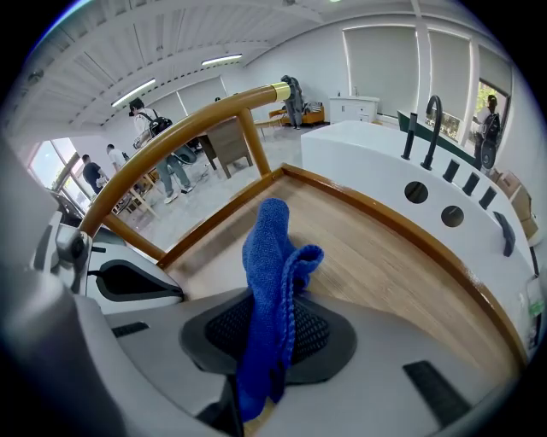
Input: Which has the lower depth value, the gold handle bar at (x=185, y=137) or the blue cloth at (x=272, y=274)?
Output: the blue cloth
Input: Which of these two is further from the camera: the point at (x=265, y=133), the point at (x=316, y=118)?
Output: the point at (x=265, y=133)
Input: Quick one: depth of the point at (x=197, y=120)?
Output: roughly 11.2cm
Input: Which is at a greater distance from the camera, the point at (x=291, y=216) or the point at (x=248, y=204)?
Output: the point at (x=248, y=204)
Input: Less than 20cm from the camera: is that where the point at (x=382, y=197) is? Answer yes or no.
Output: no
